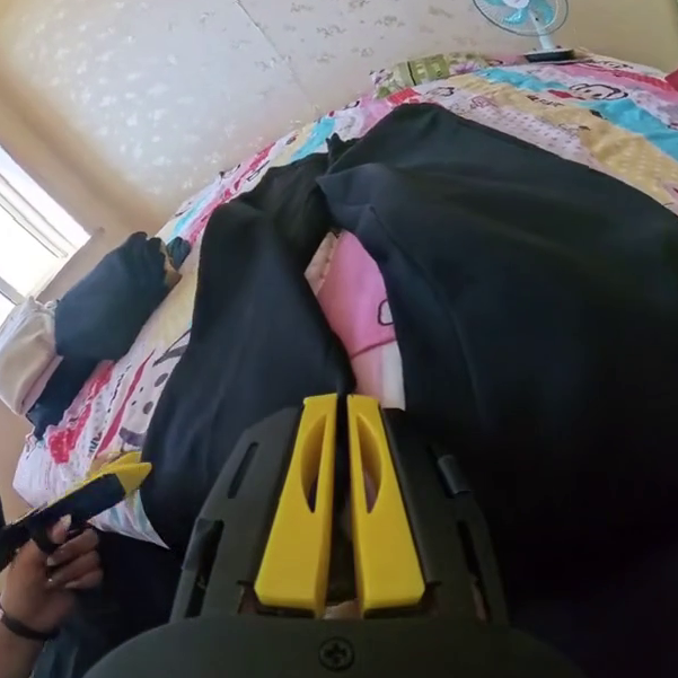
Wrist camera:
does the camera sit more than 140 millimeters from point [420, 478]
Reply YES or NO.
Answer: NO
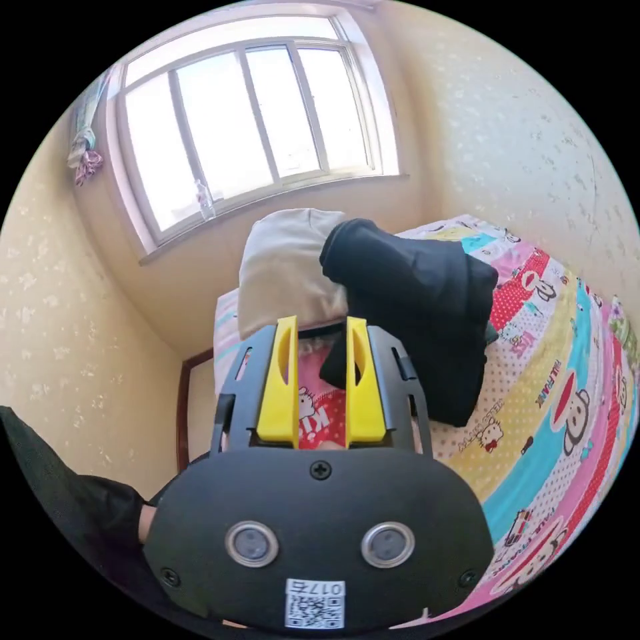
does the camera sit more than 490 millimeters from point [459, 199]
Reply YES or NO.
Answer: YES
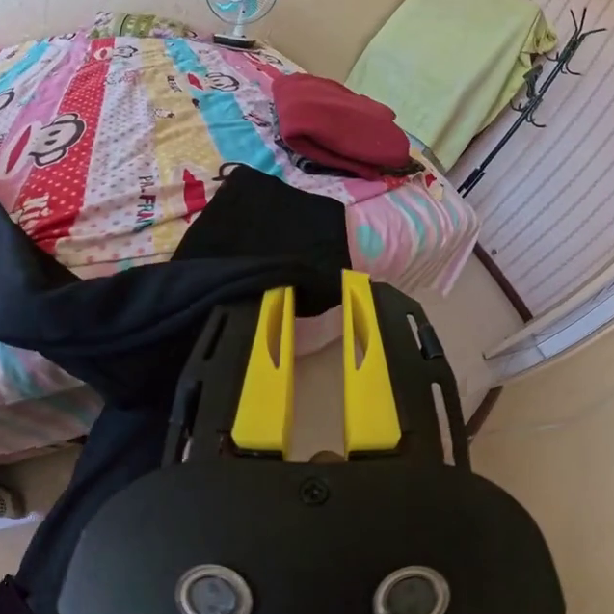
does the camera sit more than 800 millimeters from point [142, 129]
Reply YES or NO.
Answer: NO
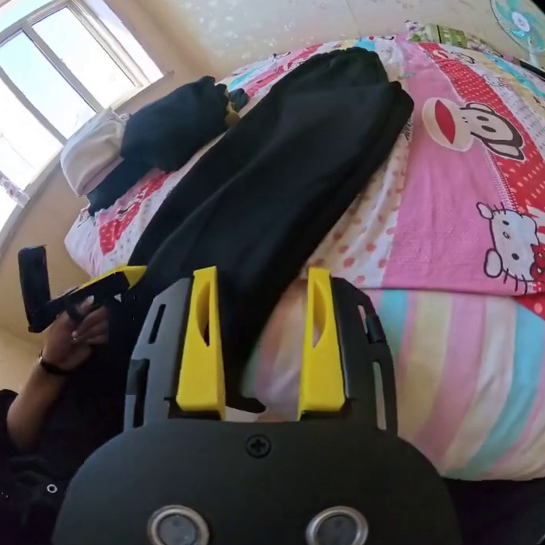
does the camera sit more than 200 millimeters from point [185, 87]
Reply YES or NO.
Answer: YES
